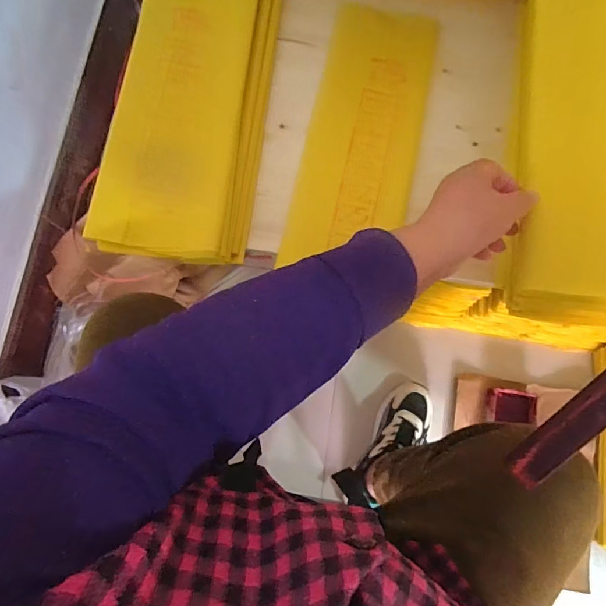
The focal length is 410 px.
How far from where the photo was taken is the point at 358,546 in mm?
203

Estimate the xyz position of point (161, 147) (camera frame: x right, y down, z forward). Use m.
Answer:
(-0.153, -0.167, 0.457)

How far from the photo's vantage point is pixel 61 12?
846 millimetres

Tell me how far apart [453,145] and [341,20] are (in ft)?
0.678

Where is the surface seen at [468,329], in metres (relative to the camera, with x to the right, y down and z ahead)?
(0.338, 0.057, 0.838)

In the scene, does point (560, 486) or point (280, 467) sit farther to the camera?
point (280, 467)

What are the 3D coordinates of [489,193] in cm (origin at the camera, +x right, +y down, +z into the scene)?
(14.2, -8.2, 31.6)

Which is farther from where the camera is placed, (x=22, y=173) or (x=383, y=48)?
(x=22, y=173)

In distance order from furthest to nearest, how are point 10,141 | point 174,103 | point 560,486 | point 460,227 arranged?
point 10,141
point 174,103
point 560,486
point 460,227

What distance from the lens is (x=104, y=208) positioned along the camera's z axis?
0.438 metres

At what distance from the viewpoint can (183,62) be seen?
48.9 centimetres

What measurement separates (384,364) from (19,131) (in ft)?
2.663

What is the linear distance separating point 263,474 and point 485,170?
346 mm

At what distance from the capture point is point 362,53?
1.665 ft

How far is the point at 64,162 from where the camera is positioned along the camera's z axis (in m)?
0.873

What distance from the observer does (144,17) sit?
1.647 feet

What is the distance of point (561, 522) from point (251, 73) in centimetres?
56.3

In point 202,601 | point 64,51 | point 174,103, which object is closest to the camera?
point 202,601

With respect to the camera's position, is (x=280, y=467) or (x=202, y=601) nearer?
(x=202, y=601)

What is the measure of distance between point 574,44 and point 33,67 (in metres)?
0.868

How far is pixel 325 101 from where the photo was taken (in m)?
0.493

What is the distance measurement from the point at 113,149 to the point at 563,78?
1.501 feet

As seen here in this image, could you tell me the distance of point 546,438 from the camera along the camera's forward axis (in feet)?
0.750
